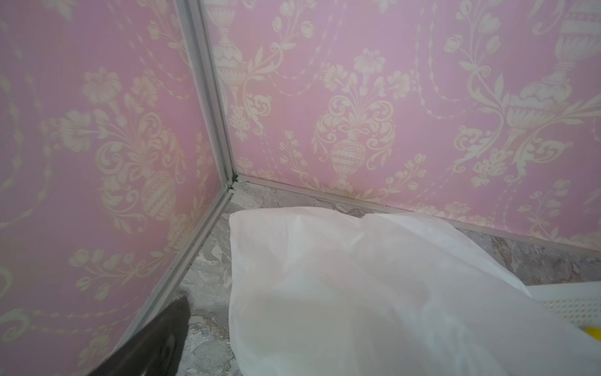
**what is distance of point 154,364 to the camera
I need it in cm. Round it.**
~7 cm

**what is distance of point 216,175 to the camera
I need it in cm. Round it.**
~61 cm

**what is distance of point 112,79 to the camera
I need it in cm. Round it.**
~29 cm

**what is distance of point 337,77 to the camera
I need it in cm. Round it.**
~42 cm

**what is distance of point 225,156 to the camera
I need it in cm. Round it.**
~59 cm

